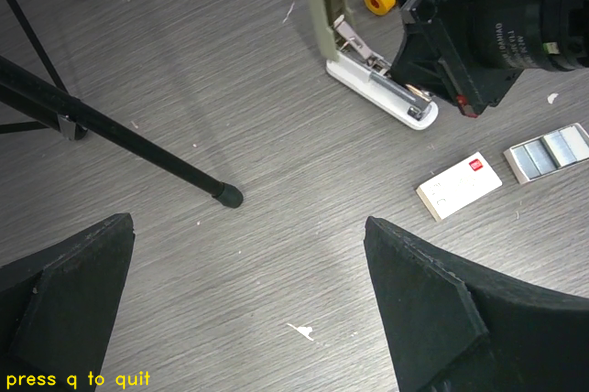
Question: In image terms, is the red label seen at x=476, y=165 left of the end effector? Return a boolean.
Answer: false

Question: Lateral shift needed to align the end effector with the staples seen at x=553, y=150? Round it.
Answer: 9 inches right

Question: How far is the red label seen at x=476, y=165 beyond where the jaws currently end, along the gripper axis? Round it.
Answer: 5 inches

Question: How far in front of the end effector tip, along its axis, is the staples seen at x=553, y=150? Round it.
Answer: 5 inches

